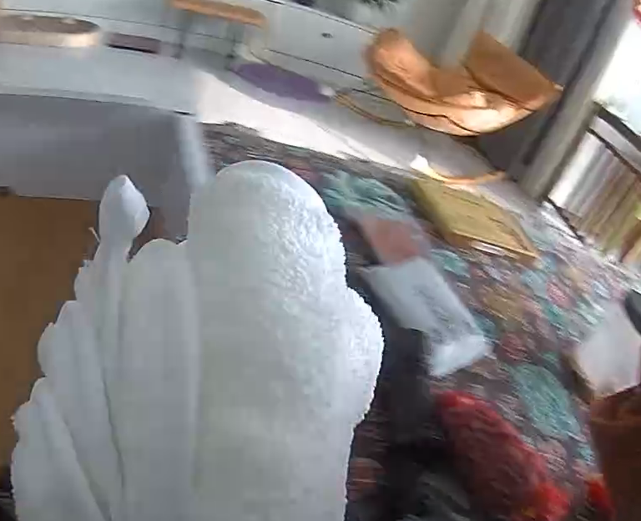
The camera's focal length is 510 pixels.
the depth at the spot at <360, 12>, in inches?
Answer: about 112.2 inches
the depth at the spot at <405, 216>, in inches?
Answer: about 24.7 inches
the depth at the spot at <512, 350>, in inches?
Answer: about 21.0 inches
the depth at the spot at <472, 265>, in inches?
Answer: about 25.2 inches
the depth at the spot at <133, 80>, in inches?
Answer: about 82.8 inches
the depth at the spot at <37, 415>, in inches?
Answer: about 3.1 inches
